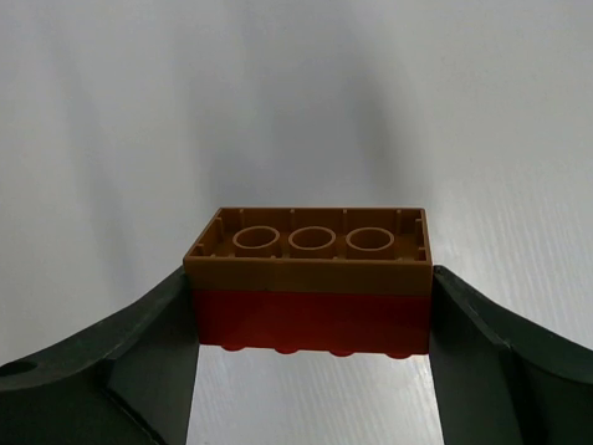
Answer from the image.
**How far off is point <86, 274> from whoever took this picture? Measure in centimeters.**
30.2 cm.

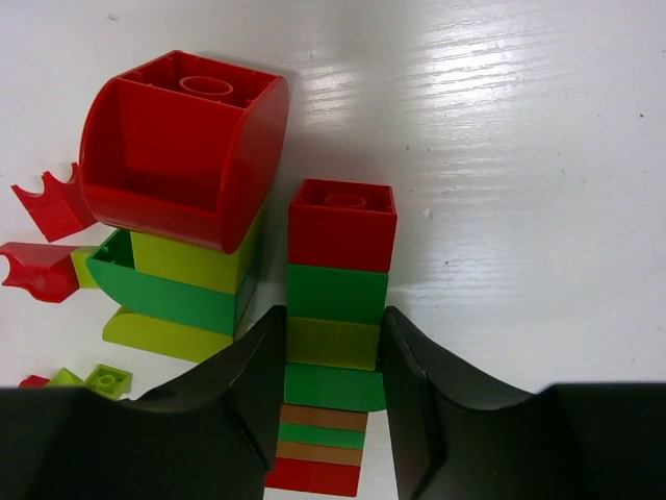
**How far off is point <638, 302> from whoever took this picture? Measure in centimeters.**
15.7 cm.

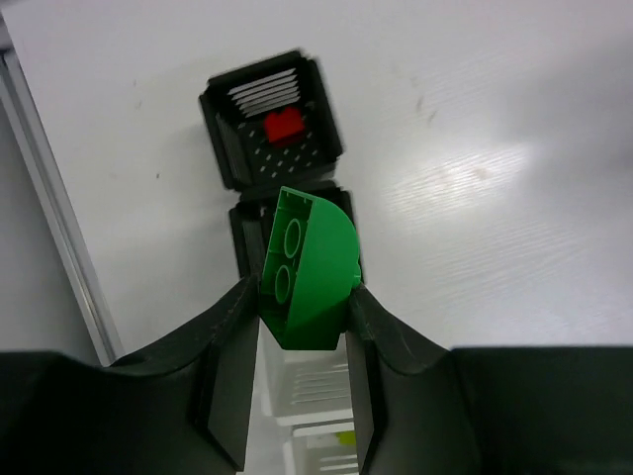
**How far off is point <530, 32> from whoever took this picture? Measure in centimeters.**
36.0 cm.

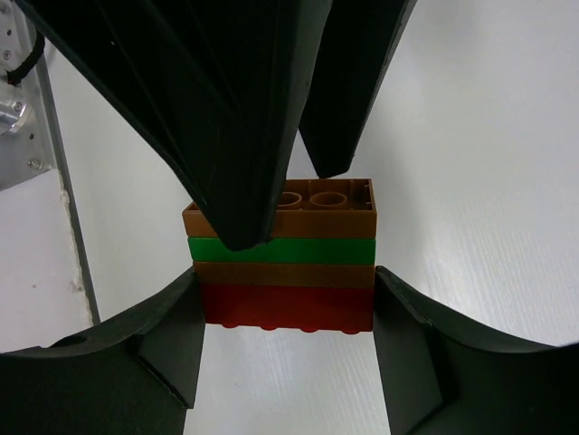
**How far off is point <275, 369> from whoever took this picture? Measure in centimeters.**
30.1 cm.

